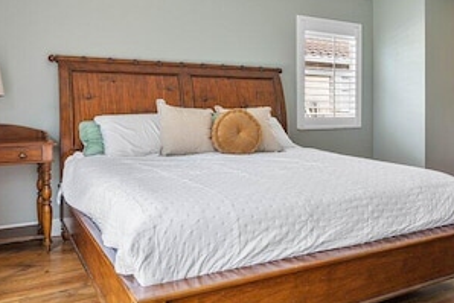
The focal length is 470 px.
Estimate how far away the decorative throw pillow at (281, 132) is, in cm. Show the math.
Endpoints: (269, 117), (292, 148)
Physical span ≈ 34.3 cm
Span in pixels = √((292 − 269)² + (148 − 117)²) = 39 px
Depth = focal length × physical span / span in pixels = 470 × 34.3 / 39 = 413.4 cm
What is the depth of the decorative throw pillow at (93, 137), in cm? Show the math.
Endpoints: (88, 120), (94, 155)
Physical span ≈ 28.1 cm
Span in pixels = √((94 − 88)² + (155 − 120)²) = 36 px
Depth = focal length × physical span / span in pixels = 470 × 28.1 / 36 = 366.9 cm
